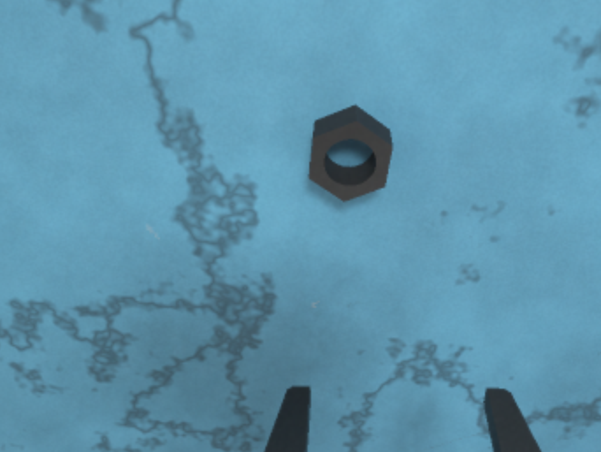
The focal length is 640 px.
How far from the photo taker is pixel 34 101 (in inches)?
6.42

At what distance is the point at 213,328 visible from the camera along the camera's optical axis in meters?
0.201

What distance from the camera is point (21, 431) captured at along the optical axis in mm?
231

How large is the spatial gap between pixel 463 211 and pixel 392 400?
7.7cm

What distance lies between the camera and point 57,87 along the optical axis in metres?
0.161

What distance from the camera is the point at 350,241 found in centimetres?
18.1

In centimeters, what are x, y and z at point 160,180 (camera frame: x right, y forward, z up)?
(-3.7, 17.3, 1.2)

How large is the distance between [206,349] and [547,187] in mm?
114

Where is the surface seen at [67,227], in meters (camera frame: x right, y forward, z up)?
(-0.064, 0.183, -0.001)

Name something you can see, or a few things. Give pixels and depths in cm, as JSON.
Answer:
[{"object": "nut", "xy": [355, 174], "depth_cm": 16.4}]

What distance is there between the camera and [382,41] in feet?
0.493

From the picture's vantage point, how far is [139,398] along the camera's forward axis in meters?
0.220

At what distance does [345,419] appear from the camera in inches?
8.74
